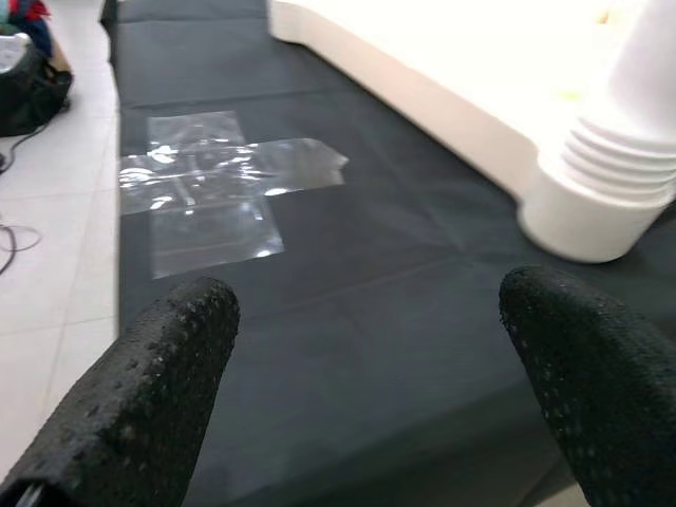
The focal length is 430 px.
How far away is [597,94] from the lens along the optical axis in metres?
0.178

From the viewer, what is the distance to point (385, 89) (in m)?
0.322

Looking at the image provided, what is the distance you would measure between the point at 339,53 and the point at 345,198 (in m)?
0.187

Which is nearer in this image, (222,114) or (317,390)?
(317,390)

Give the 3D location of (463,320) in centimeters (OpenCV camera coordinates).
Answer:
(4.9, 2.9, 17.5)

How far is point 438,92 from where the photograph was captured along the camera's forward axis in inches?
10.99

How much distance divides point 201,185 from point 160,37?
258 millimetres

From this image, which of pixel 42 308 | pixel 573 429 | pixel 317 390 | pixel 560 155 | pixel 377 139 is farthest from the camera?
pixel 42 308

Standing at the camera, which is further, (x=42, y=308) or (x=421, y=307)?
(x=42, y=308)

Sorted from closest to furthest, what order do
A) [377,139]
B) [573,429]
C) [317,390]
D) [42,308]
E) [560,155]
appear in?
1. [573,429]
2. [317,390]
3. [560,155]
4. [377,139]
5. [42,308]

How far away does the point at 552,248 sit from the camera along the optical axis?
21.0cm

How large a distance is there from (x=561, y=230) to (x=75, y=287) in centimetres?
114.6

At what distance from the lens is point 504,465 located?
15.8 centimetres

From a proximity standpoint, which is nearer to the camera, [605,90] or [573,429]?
[573,429]

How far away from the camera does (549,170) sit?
201 millimetres

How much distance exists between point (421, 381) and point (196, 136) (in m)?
0.208

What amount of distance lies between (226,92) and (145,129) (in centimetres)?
7.5

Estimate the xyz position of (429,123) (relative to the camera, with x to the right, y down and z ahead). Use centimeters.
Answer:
(5.8, -8.7, 29.2)

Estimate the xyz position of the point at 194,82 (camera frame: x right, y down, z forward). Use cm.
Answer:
(-11.7, -13.2, 33.4)

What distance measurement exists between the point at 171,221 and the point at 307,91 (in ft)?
0.579

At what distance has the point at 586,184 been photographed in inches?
7.35

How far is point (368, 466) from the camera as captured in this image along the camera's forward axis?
13.4 cm

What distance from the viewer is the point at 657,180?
17.7 centimetres
